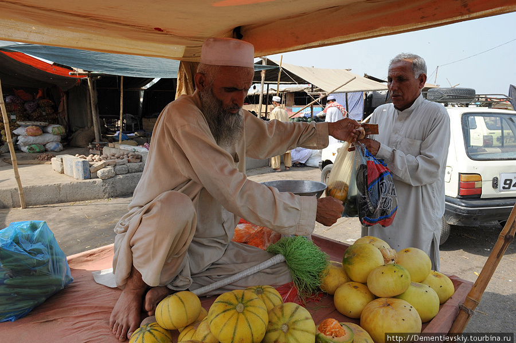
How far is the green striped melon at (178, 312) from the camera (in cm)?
164.0
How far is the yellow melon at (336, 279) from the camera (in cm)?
206.6
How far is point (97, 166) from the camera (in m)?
7.051
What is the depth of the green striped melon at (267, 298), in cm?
169.7
